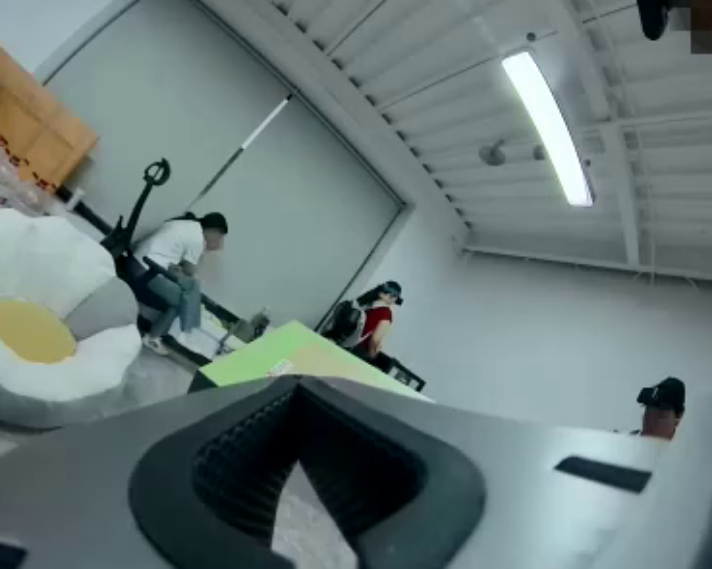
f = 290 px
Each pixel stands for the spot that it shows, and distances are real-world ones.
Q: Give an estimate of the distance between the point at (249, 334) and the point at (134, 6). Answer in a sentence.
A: That's roughly 2.99 metres.
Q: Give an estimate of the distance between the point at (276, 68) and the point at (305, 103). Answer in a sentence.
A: That's roughly 0.41 metres.
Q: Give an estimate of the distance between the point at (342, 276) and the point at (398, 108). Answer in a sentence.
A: That's roughly 1.63 metres.
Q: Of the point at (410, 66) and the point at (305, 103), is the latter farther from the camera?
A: yes
